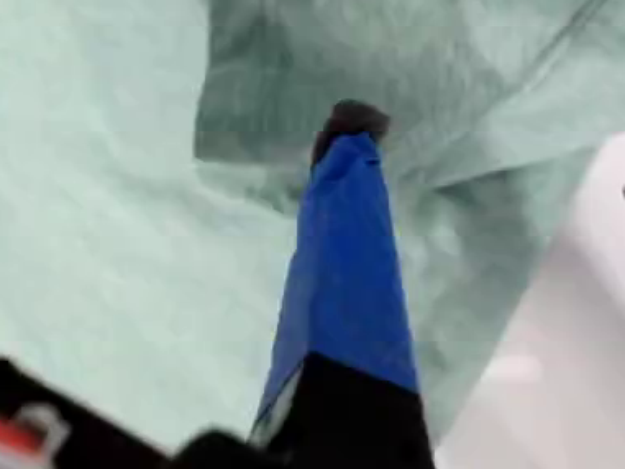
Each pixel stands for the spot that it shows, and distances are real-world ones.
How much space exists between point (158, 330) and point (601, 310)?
0.160m

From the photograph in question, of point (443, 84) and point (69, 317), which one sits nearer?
point (443, 84)

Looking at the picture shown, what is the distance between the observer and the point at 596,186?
0.208 m

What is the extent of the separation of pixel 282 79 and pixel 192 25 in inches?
1.34

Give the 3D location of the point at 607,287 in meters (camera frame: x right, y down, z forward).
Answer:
(0.079, 0.014, 0.216)

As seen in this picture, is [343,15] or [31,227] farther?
[31,227]

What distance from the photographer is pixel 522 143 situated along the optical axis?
0.674ft

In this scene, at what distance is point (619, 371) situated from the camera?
22.4 centimetres

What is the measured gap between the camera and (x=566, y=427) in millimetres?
240

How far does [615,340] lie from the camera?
22.0cm

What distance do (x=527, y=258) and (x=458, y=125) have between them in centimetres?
4.4

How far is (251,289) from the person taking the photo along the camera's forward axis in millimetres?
275

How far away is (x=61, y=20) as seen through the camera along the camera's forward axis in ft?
0.823

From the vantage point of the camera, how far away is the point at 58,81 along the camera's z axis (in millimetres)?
263

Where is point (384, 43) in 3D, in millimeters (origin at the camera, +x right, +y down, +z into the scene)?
(19, -50, 208)

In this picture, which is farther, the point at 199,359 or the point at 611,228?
the point at 199,359

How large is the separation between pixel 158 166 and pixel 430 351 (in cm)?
10.6

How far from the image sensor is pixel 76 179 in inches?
11.09

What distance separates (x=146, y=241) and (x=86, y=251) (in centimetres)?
2.9

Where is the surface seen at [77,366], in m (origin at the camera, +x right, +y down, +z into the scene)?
(-0.095, 0.053, 0.331)

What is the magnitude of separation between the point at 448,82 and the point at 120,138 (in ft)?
0.381
